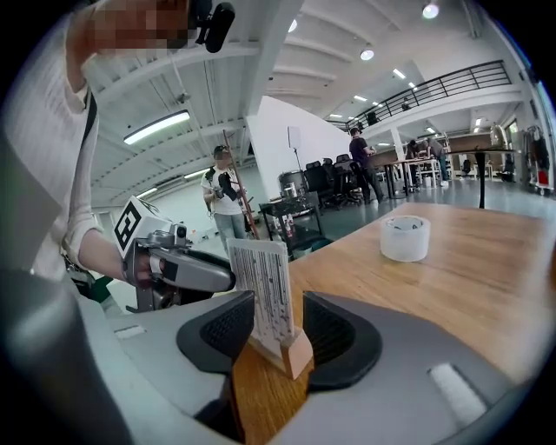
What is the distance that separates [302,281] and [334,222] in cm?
191.5

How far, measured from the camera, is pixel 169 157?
293.9cm

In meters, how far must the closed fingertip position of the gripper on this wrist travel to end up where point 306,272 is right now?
0.193

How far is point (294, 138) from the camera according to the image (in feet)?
7.217

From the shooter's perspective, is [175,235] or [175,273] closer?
[175,273]

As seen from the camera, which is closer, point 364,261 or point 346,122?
point 364,261

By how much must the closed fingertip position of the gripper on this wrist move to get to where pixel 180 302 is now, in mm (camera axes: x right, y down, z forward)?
(-138, 61, 47)

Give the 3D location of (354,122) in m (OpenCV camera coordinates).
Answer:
(3.861, -5.226, 5.059)

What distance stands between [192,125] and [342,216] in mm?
3541

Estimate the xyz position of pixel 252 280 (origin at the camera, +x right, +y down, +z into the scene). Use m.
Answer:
(-0.024, 0.053, 0.122)

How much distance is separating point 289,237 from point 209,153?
3.899m

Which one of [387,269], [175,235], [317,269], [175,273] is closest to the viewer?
[175,273]

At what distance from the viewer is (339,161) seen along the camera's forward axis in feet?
8.786

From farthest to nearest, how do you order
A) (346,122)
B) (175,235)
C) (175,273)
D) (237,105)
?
(346,122), (237,105), (175,235), (175,273)

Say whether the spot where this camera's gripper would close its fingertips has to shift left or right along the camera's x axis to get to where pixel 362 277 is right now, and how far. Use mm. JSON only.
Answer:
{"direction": "right", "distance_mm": 164}

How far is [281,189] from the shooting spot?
2.853 meters

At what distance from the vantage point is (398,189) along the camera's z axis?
9.349ft

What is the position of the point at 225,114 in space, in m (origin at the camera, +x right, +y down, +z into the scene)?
(-1.096, -2.353, 2.179)

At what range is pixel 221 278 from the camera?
4.90 inches

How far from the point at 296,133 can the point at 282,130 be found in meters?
0.847

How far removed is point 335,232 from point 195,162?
15.883 ft

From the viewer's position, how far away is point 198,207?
4804 mm

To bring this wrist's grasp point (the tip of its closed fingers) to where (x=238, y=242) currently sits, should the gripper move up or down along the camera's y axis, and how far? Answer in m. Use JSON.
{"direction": "up", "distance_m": 0.036}

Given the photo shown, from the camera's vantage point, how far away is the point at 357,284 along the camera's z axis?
0.197 meters

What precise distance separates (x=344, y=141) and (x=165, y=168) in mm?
6090

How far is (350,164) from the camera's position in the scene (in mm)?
2595

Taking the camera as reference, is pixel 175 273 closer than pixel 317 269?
Yes
